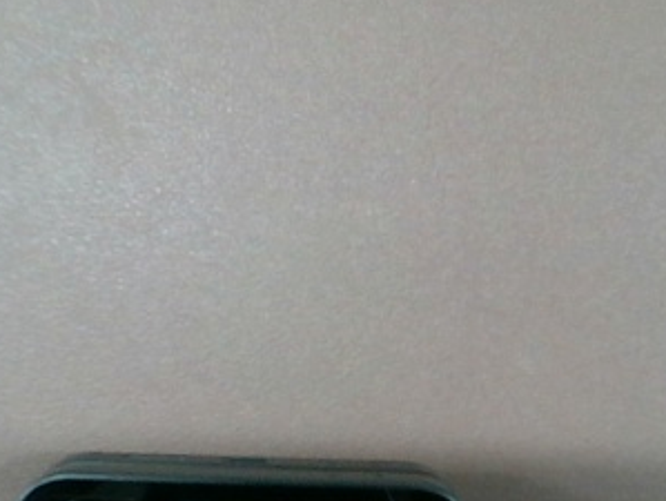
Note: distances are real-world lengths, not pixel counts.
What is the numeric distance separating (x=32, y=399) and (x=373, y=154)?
0.077m

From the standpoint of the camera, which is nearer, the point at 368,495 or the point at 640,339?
the point at 368,495

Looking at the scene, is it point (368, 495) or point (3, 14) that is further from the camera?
point (3, 14)

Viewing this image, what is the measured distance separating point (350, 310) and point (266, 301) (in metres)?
0.016

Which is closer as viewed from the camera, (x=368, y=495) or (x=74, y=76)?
(x=368, y=495)

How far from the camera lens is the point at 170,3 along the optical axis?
0.162m

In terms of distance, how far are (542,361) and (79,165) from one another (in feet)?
0.306

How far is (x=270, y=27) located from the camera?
0.536 ft

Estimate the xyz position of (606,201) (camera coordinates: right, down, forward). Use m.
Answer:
(0.051, -0.009, 0.166)

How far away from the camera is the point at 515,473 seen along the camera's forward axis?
0.524ft

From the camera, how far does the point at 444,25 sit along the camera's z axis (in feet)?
0.546

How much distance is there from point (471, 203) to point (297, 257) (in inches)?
1.34

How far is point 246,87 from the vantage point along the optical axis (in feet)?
0.532

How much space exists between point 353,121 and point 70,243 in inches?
2.24

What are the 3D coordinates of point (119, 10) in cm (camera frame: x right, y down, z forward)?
(-4.0, -4.4, 16.1)

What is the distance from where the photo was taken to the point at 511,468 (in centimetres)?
16.0

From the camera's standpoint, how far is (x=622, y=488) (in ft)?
0.529

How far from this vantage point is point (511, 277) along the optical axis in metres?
0.163

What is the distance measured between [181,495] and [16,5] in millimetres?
95

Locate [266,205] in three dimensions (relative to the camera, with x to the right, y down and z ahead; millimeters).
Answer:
(-12, -8, 161)

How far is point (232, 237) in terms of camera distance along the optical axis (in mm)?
160
